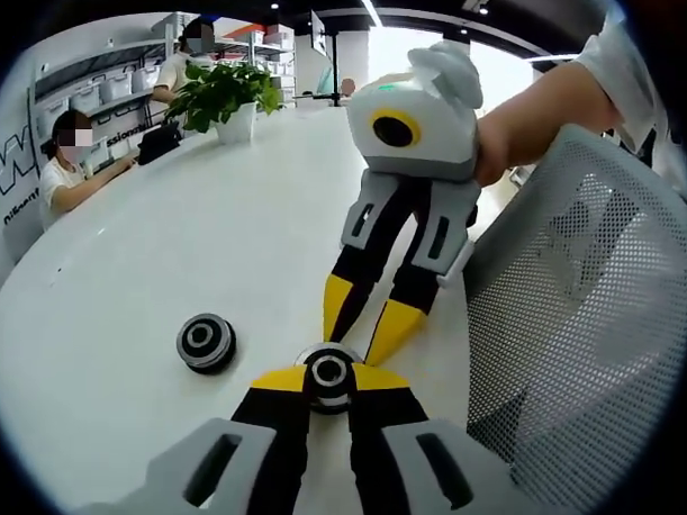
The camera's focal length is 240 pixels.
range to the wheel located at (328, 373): 12.6 cm
